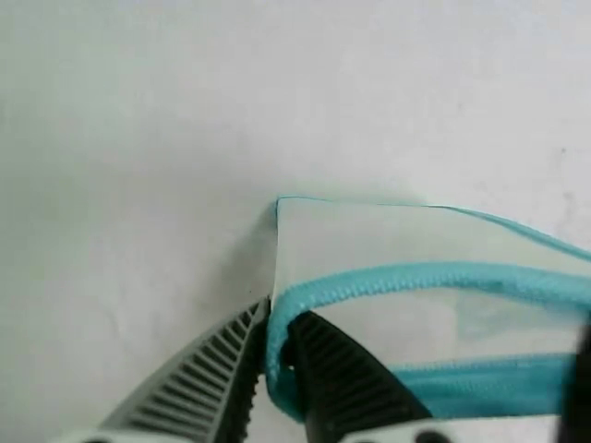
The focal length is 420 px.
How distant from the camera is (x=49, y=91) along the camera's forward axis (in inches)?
10.25

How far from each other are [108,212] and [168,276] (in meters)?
0.055

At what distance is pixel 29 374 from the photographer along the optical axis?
272 mm

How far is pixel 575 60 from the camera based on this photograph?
0.286 meters

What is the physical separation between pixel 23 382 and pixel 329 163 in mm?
244

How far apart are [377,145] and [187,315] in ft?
0.552

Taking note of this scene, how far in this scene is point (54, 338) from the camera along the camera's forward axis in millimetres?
271

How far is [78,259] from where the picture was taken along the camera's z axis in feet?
0.882

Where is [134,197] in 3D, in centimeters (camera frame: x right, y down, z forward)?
(-9.7, -1.2, 26.9)

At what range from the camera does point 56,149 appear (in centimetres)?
26.3

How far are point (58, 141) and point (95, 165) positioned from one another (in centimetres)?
2.6

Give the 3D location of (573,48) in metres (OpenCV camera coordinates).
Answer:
(0.196, -0.114, 0.285)

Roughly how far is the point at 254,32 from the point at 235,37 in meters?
0.012

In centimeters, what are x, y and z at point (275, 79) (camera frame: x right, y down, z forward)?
(-0.7, -8.8, 27.0)

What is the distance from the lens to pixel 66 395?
10.80 inches

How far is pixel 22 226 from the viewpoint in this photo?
0.265 m

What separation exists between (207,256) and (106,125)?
10.3 cm

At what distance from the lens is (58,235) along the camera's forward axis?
267 millimetres
